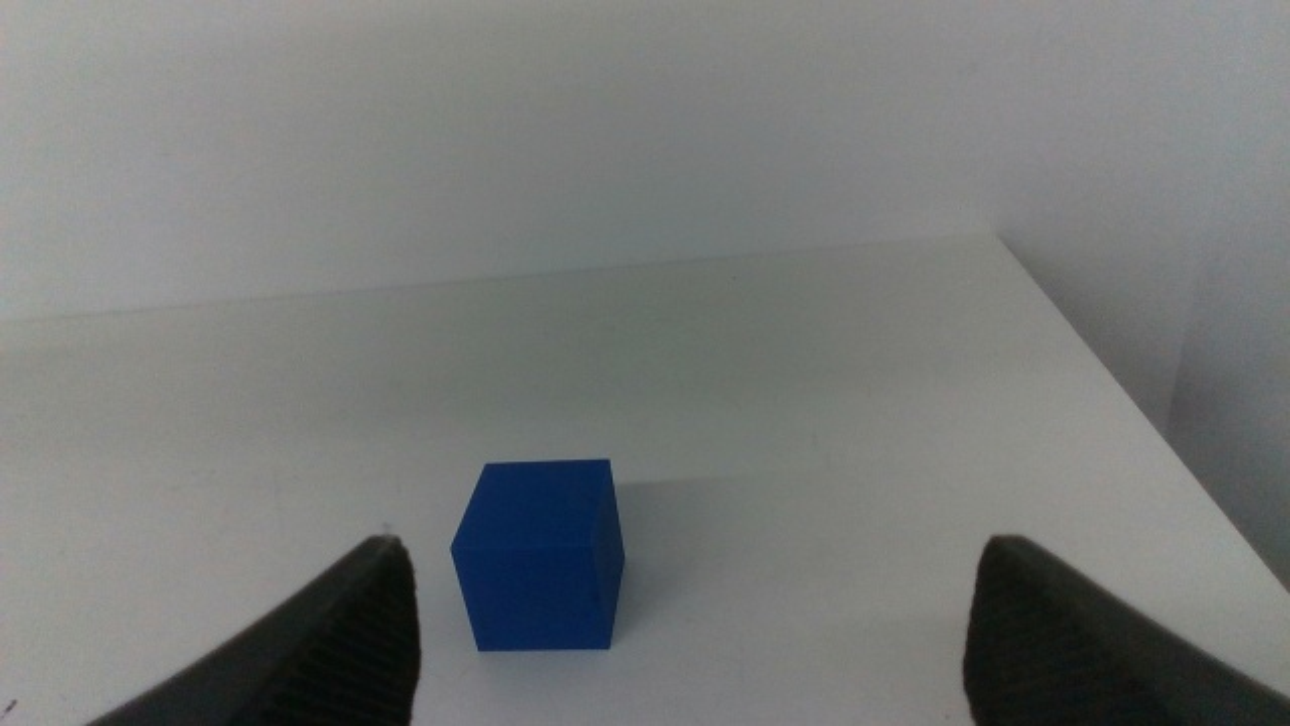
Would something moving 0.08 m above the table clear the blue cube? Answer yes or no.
yes

